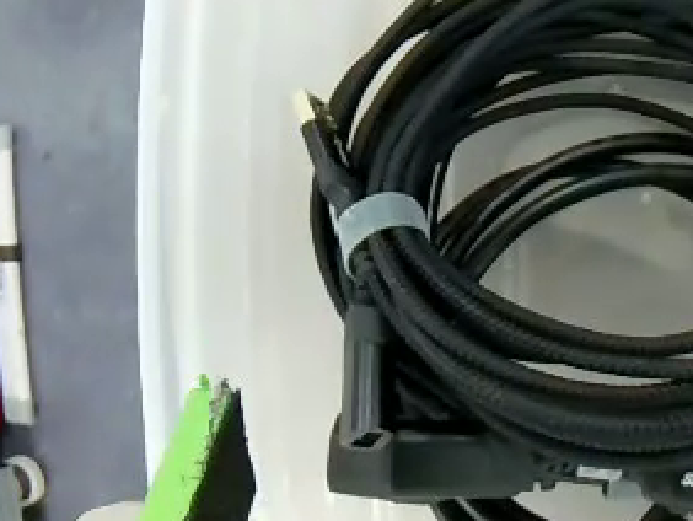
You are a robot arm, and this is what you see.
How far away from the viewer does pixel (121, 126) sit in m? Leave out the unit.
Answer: 1.381
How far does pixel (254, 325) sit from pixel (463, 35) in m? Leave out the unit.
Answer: 0.096
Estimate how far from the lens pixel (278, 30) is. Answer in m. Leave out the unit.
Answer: 0.248
